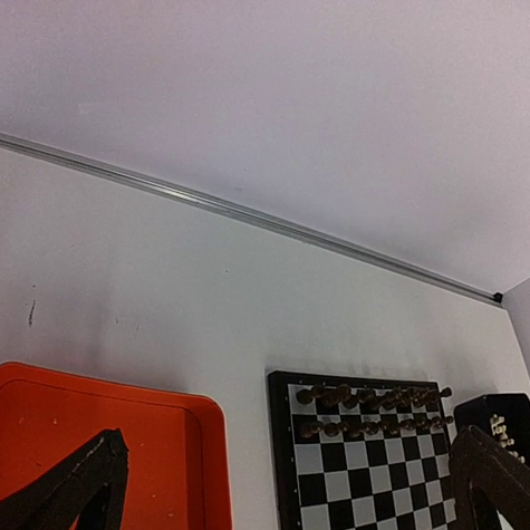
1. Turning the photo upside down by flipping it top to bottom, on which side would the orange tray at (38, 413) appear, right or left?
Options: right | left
left
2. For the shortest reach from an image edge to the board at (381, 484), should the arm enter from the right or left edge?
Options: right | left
right
